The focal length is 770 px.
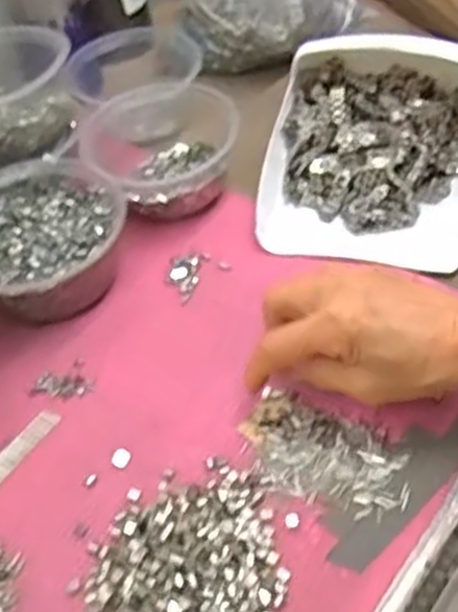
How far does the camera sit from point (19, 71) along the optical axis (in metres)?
0.642

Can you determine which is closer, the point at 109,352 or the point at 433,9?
the point at 109,352

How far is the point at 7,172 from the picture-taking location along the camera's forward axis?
0.544m

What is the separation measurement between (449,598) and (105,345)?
256mm

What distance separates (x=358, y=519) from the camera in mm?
403

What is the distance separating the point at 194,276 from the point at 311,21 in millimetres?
290

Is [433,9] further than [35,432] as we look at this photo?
Yes

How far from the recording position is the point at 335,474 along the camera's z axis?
42.0 cm

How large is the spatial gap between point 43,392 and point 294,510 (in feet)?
0.567

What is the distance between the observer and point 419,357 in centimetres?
38.1

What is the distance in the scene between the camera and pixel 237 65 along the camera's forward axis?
26.86 inches

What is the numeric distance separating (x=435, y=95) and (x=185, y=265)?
23.2 centimetres

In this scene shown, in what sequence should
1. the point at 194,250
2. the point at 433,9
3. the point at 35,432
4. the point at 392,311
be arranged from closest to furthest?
the point at 392,311, the point at 35,432, the point at 194,250, the point at 433,9

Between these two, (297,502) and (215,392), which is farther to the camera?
(215,392)

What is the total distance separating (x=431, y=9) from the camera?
0.689 metres

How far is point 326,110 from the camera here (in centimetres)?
56.6

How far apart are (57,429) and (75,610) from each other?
0.352 feet

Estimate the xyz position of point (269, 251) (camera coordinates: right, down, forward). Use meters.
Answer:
(0.029, -0.039, 0.538)

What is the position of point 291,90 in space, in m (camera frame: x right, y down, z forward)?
(0.049, -0.168, 0.583)

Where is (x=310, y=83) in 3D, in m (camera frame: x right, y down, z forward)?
(0.063, -0.173, 0.578)

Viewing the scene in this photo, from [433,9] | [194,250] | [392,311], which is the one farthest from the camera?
[433,9]

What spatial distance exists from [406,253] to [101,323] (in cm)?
21.0

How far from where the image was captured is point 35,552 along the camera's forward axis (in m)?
0.422
